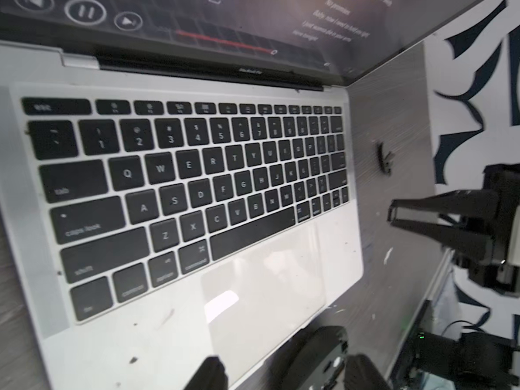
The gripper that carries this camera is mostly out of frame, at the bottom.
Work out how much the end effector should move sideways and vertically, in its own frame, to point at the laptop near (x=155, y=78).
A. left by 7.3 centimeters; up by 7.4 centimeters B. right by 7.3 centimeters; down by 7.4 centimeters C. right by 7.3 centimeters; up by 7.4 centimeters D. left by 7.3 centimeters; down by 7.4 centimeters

A. left by 7.3 centimeters; up by 7.4 centimeters

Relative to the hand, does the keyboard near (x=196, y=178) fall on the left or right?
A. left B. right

A. left

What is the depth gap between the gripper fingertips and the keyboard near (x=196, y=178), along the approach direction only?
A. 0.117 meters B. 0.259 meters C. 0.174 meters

A. 0.117 meters

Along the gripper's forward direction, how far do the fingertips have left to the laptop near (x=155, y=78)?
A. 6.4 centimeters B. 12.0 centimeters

B. 12.0 centimeters

